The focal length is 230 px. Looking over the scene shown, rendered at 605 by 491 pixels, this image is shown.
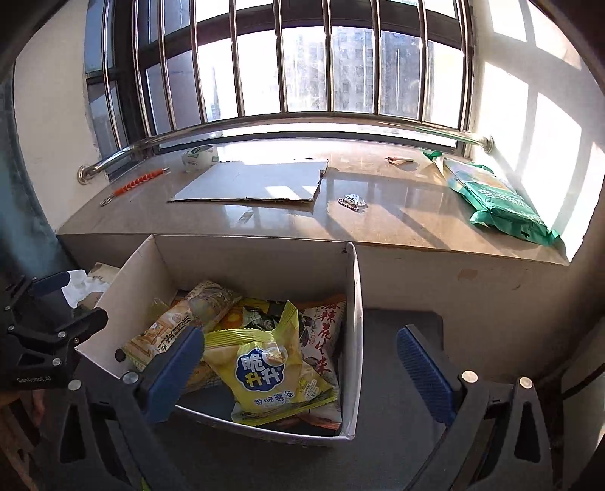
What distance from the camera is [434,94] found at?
0.451m

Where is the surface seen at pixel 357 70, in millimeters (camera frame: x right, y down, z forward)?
(155, -497, 437)

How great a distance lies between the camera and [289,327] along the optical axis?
0.189 metres

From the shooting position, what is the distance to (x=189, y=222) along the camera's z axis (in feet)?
1.033

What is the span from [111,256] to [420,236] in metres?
0.531

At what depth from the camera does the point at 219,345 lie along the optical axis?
0.184 meters

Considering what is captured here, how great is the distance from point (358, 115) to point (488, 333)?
1.979ft

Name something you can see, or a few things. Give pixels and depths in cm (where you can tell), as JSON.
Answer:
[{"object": "yellow chip bag", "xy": [272, 374], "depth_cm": 16.5}, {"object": "long beige packet", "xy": [182, 321]}, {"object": "white cardboard box", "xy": [352, 302]}, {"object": "cardboard sheet", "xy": [250, 181], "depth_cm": 39.8}, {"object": "small chain", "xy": [354, 200]}, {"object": "green packet", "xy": [499, 200]}]

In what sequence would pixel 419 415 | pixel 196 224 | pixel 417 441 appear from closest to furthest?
pixel 417 441 → pixel 419 415 → pixel 196 224

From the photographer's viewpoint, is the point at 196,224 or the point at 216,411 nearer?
the point at 216,411

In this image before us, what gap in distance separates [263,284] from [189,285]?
0.441ft

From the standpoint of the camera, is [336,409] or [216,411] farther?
[216,411]

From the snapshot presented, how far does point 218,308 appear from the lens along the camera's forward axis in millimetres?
294

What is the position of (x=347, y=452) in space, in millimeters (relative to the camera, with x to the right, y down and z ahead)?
(54, 206, 184)

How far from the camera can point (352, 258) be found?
0.816ft

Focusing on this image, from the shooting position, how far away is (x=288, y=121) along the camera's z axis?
55.6 cm

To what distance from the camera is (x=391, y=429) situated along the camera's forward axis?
197 mm

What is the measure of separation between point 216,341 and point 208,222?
184 mm
